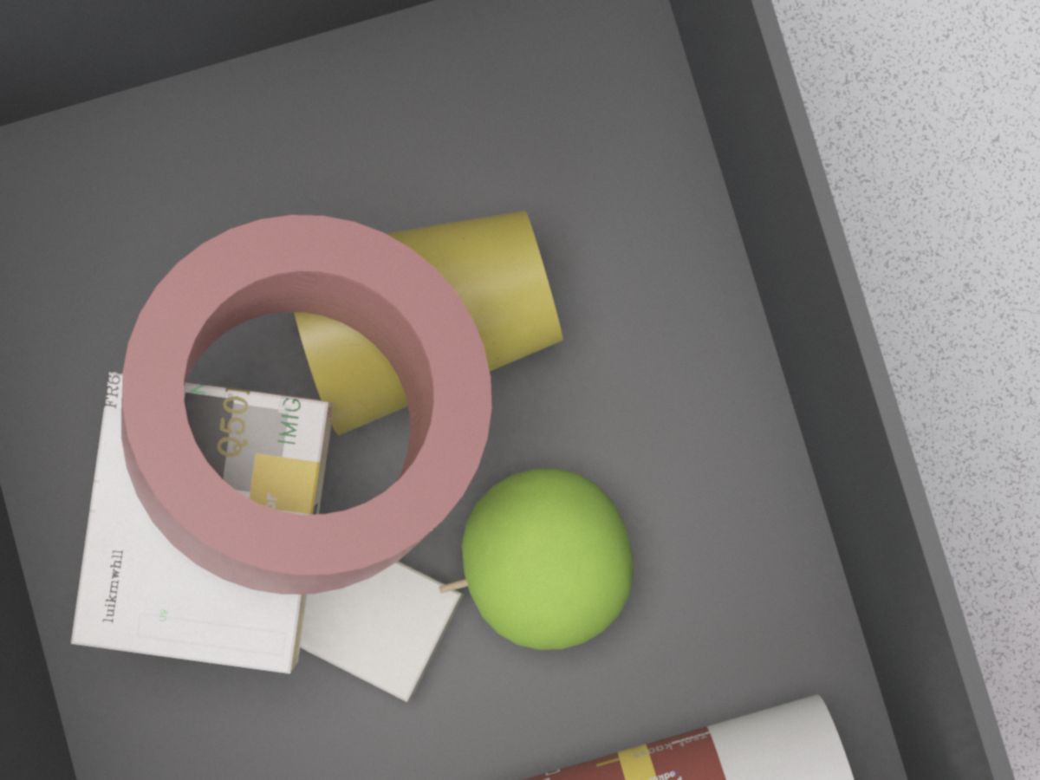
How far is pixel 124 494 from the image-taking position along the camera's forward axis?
0.622 metres

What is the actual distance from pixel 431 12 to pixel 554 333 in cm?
14.3

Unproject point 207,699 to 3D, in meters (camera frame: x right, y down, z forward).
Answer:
(-0.114, 0.113, 0.700)

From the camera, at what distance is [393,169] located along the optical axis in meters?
0.719

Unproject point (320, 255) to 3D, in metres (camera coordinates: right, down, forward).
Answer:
(-0.062, -0.042, 0.592)

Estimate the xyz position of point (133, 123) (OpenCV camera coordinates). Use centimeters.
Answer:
(-14.5, -10.0, 72.3)

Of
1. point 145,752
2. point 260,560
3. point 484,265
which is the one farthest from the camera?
point 145,752

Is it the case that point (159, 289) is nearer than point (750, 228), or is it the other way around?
point (159, 289)

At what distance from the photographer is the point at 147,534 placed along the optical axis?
2.040ft

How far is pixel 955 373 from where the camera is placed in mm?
708

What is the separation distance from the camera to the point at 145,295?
0.716m

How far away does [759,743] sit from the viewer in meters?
0.643

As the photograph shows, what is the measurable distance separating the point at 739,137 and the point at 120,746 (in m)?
0.312

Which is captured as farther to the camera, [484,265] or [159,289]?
[484,265]

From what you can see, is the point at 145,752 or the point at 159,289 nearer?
the point at 159,289

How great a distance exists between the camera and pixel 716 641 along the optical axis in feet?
2.286

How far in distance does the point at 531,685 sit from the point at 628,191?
0.186 meters

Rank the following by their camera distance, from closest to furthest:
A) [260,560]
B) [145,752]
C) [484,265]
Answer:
[260,560] < [484,265] < [145,752]

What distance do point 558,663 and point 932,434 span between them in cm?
16.1

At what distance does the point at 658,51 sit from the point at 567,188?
62 millimetres

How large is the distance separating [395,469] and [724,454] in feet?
0.396

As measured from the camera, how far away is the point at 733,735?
0.649 meters

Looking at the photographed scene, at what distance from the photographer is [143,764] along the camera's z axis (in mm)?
698
